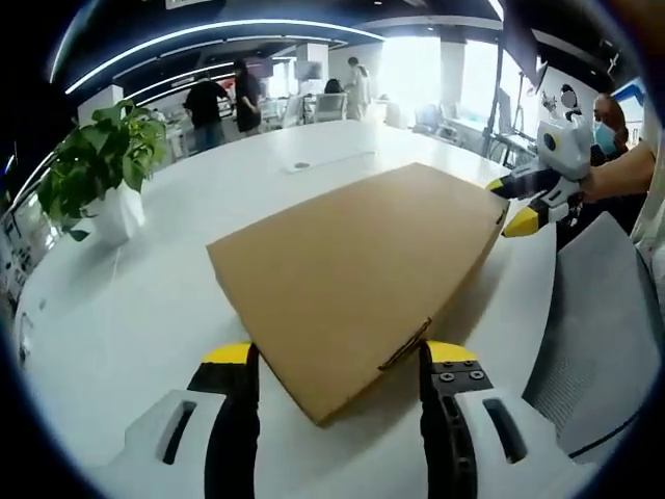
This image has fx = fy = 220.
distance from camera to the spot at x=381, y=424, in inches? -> 5.3 inches.
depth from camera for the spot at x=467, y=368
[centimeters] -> 7.3 centimeters.
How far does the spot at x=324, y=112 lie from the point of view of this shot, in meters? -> 2.646 meters.
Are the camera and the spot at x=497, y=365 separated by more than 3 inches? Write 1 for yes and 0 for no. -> 1
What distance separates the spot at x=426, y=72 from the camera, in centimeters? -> 353.2 centimeters.
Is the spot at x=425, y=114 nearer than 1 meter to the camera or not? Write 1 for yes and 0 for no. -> 0
